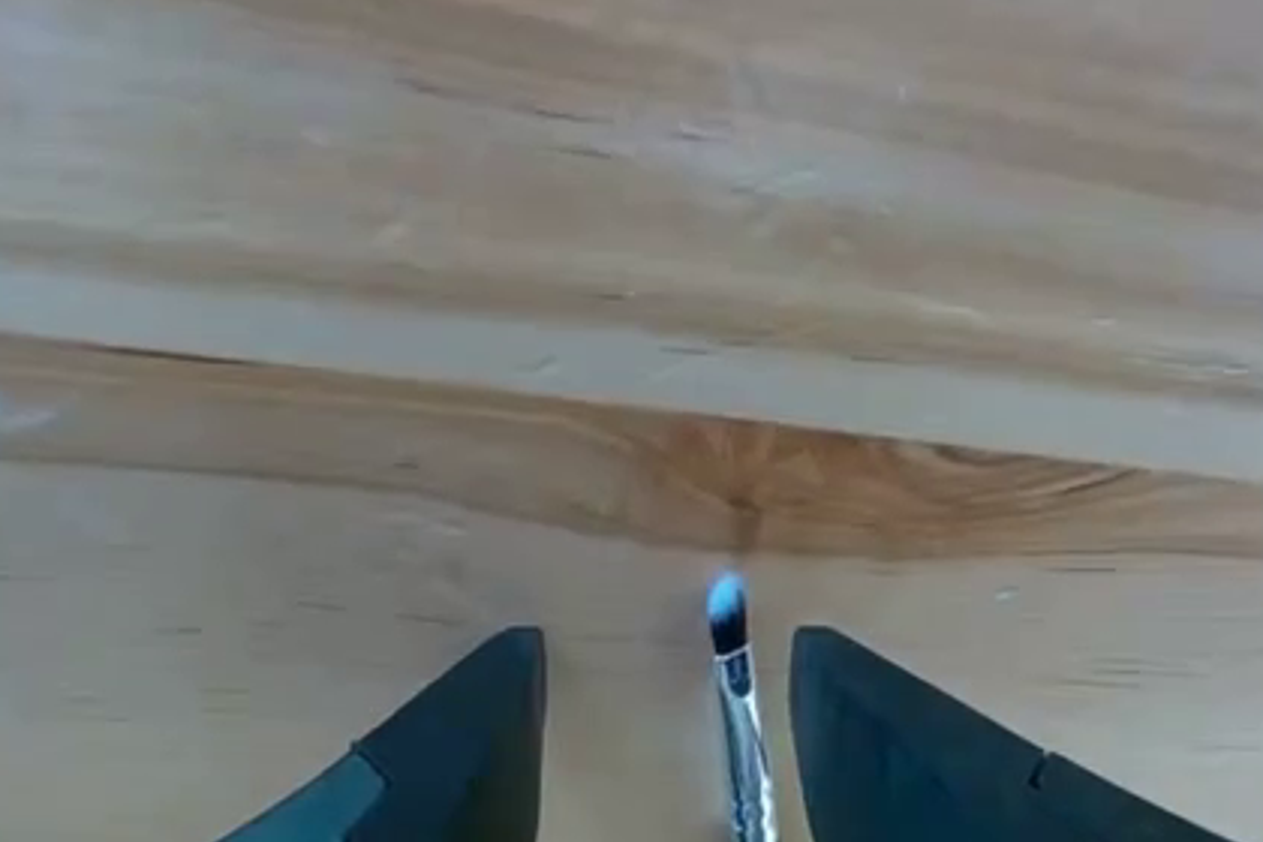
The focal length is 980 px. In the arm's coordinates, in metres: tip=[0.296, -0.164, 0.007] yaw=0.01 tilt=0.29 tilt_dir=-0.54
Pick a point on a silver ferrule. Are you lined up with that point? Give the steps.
Silver ferrule: at (750, 783)
Spot straight below the gripper: (661, 638)
Offset right in the picture ≈ 0.012 m
Offset up in the picture ≈ -0.023 m
Picture right, in the arm's axes = (cos(yaw), sin(yaw)) = (cos(0.01), sin(0.01)) = (1.000, 0.010)
Picture up, in the arm's axes = (-sin(yaw), cos(yaw)) = (-0.010, 1.000)
Move = offset right · picture right + offset up · picture up = 0.012 · (1.000, 0.010) + (-0.023) · (-0.010, 1.000) = (0.012, -0.023) m
Target = tip + move = (0.296, -0.164) + (0.012, -0.023) = (0.308, -0.187) m
Distance to move = √(0.012² + (-0.023)²) = 0.026 m
Lined up (within 0.02 m)? 0.026 ≥ 0.02, so no
